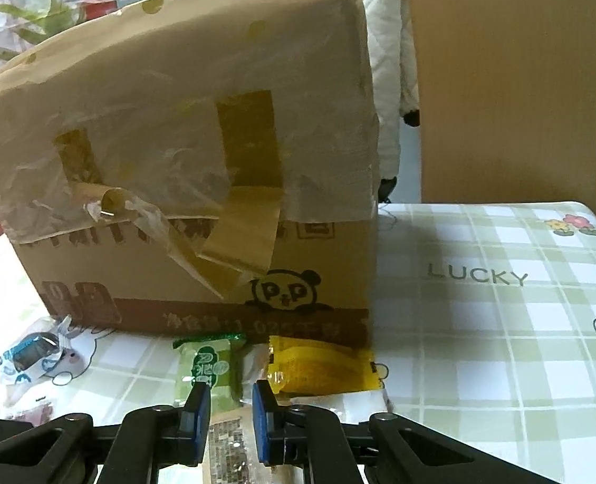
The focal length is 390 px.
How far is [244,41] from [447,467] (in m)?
0.18

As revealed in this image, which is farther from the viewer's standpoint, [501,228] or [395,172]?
[395,172]

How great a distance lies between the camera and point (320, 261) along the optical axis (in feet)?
0.75

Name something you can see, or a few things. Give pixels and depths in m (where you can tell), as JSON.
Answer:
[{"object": "yellow packet", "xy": [323, 365], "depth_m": 0.230}, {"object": "clear blue-printed wrapper", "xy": [33, 357]}, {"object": "big taped cardboard box", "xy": [196, 193], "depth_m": 0.216}, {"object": "brown board", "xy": [513, 61], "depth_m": 0.446}, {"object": "green packet", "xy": [212, 367], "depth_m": 0.236}, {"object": "speckled window", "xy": [228, 452]}]

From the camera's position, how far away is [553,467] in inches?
6.40

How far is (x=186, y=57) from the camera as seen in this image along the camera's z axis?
174mm

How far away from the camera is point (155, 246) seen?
244mm

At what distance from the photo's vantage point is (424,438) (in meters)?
0.08

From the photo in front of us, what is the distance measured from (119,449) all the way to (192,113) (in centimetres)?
16.8

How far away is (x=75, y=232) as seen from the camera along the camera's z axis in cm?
25.0

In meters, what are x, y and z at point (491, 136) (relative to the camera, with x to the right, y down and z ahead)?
(0.293, -0.164, 0.527)

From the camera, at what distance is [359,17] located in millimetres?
166

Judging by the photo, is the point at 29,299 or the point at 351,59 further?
the point at 29,299

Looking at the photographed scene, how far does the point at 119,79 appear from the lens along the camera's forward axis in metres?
0.18

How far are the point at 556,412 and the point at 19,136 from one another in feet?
1.29

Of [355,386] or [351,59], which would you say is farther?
[355,386]

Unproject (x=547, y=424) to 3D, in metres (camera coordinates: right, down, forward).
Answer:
(0.159, 0.102, 0.188)

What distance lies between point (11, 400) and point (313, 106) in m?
0.31
